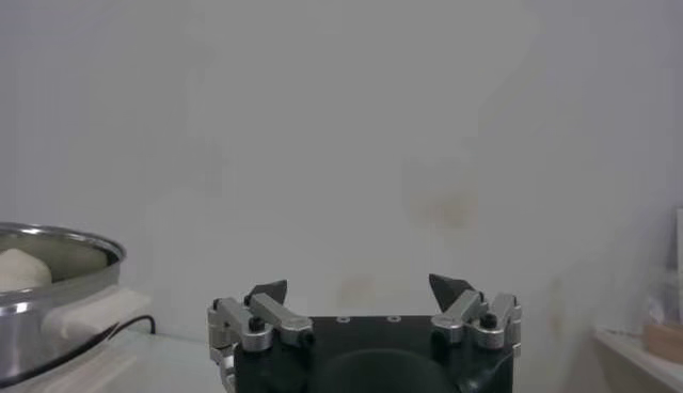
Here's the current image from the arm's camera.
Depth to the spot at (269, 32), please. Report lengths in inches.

25.0 in or so.

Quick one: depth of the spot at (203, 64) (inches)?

The depth is 25.7 in.

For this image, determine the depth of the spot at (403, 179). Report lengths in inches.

Somewhere near 24.8 in.

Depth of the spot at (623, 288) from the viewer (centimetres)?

The depth is 62.3 cm.

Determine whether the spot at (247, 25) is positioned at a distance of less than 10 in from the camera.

no

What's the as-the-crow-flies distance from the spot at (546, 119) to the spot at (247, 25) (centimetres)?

Estimated: 56.2 cm.

